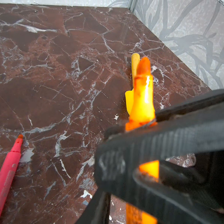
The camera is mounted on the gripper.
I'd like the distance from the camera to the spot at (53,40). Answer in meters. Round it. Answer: Estimated at 0.34 meters.
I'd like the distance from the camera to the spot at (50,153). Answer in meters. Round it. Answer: Estimated at 0.21 meters.
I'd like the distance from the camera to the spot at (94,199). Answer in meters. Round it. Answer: Estimated at 0.07 meters.
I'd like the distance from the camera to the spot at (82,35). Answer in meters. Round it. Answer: Estimated at 0.39 meters.
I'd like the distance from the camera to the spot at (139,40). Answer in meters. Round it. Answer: Estimated at 0.47 meters.
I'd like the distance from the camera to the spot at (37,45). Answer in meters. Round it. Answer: Estimated at 0.32 meters.
